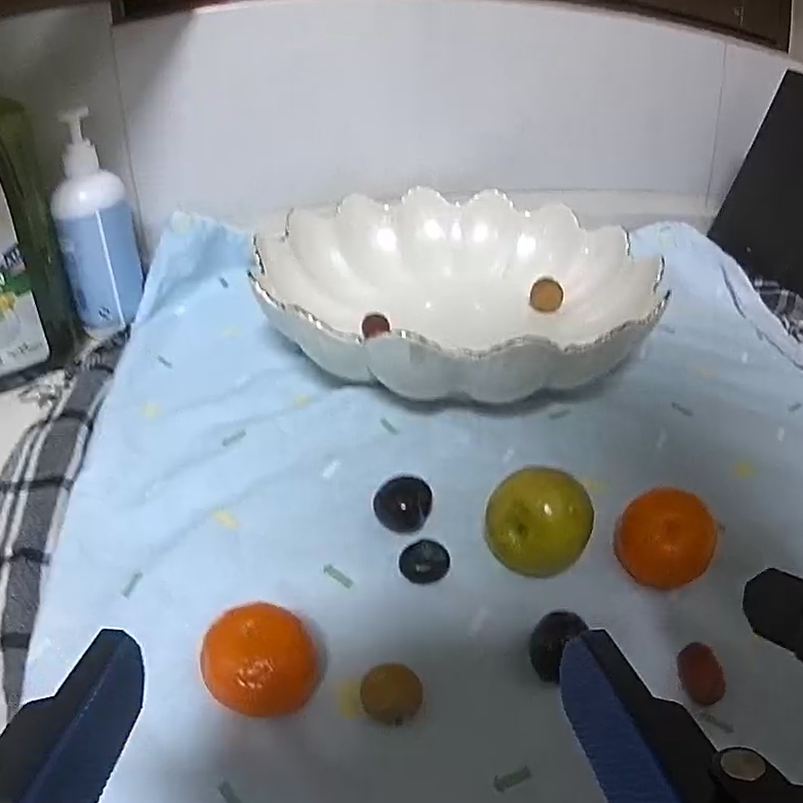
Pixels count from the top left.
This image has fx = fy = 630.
In the real world, how wide is the green apple, in millimetres?
48 mm

hey which is further back, the green apple or the blue cloth
the blue cloth

Which has the larger depth value, the white bowl or the small yellow-brown fruit?
the white bowl

Give an estimate of the distance between the white bowl seen at (463, 306) and the green apple seen at (539, 521). Use millimetres.
261 mm

